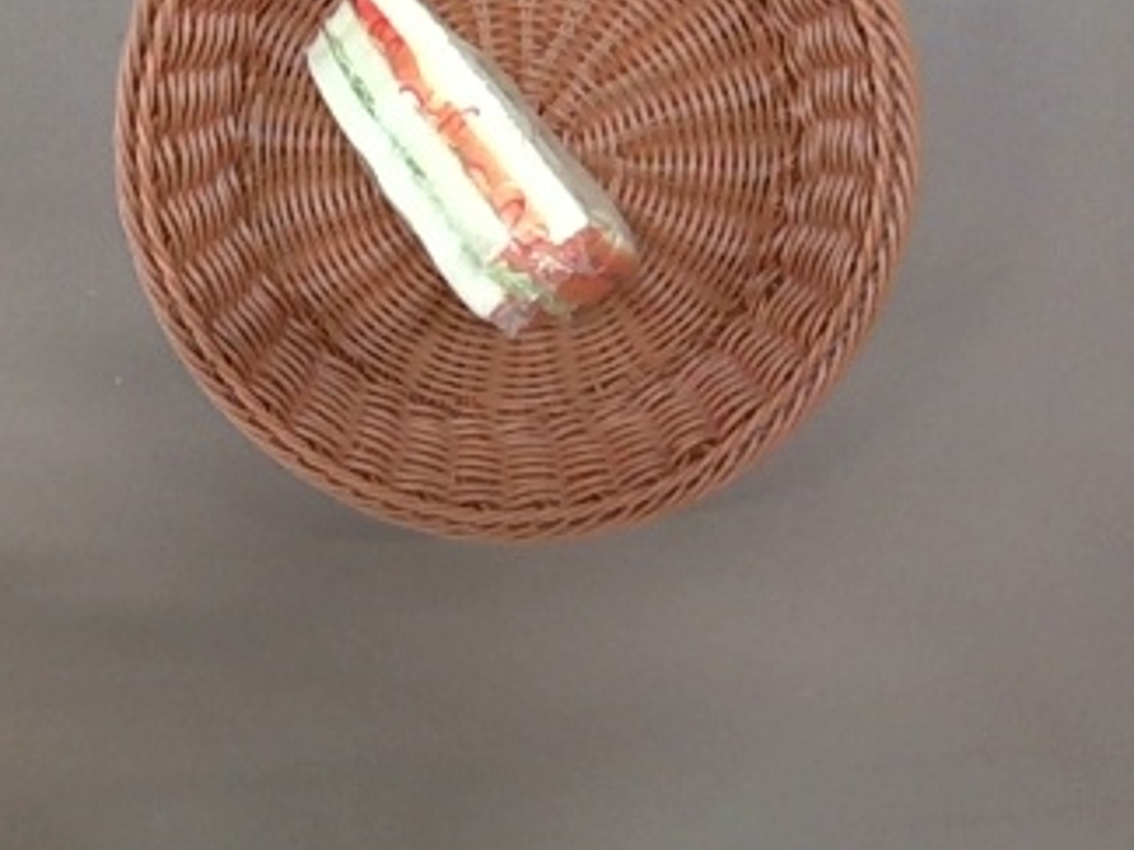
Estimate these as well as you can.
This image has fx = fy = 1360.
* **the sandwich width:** 5.4 cm
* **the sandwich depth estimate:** 45.0 cm
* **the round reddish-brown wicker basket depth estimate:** 54.1 cm
